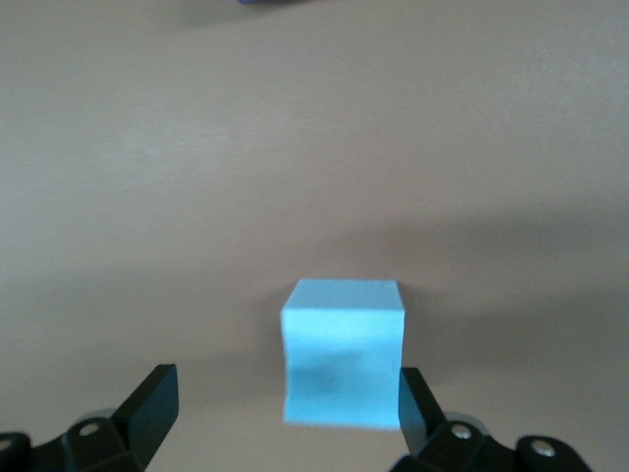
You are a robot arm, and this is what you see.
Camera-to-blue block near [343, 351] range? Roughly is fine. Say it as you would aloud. nineteen centimetres
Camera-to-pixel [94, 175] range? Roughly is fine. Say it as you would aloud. twenty-five centimetres
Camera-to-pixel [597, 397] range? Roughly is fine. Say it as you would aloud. twenty-four centimetres
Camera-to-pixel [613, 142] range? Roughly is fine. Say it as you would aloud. twenty-one centimetres
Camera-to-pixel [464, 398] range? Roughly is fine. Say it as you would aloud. twenty-five centimetres
